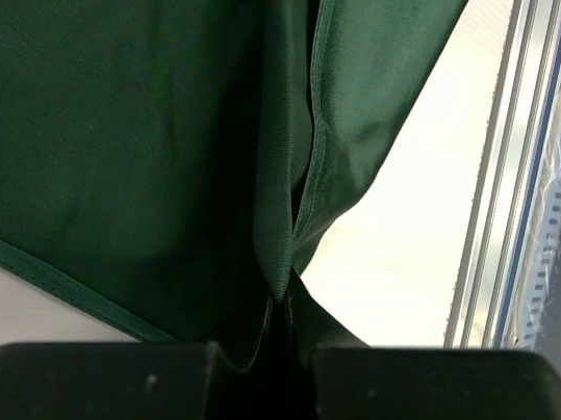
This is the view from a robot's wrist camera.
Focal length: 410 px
Do you think the surface at [560, 234] or the surface at [168, 284] is closer to the camera?
The surface at [168, 284]
Depth estimate for the surface at [470, 395], please. No need to be exact.
3 cm
Can you estimate how far the surface at [220, 32] is from the surface at [461, 163]? No need to be exact.
17 cm
Camera-to-surface at [461, 163] range? No need to be exact.
26 cm
As seen in the photo, which lies farther from the camera: the surface at [220, 32] or the surface at [405, 242]?
The surface at [405, 242]
the depth at the surface at [528, 14]? No need to be exact.
28 cm
What's the length of the vector from the surface at [405, 242] to the surface at [560, 234]? No need to be exact.
20 cm
